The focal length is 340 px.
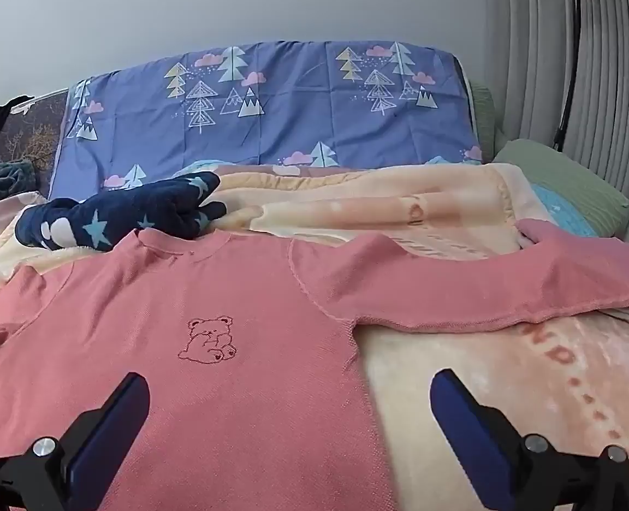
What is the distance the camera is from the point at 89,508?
1.87 inches

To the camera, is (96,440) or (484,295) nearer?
(96,440)

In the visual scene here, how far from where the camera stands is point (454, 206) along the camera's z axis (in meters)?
0.595

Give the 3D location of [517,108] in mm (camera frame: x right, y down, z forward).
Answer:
(844, -617, 1104)

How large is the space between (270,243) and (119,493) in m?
0.314

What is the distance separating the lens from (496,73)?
1178 millimetres

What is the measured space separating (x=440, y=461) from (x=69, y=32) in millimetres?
1635

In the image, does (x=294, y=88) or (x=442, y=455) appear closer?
(x=442, y=455)

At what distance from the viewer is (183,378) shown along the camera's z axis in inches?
9.37

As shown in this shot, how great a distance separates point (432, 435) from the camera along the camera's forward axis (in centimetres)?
19.4

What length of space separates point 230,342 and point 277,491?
0.455 ft

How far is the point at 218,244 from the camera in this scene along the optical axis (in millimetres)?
406

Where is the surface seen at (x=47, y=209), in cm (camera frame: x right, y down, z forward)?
(-44.4, -8.7, 42.7)

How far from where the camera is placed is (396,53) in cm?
102.2

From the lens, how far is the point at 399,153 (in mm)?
1005

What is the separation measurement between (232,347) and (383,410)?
13.4cm

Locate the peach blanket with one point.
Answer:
[570,404]

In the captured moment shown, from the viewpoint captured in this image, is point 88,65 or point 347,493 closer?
point 347,493
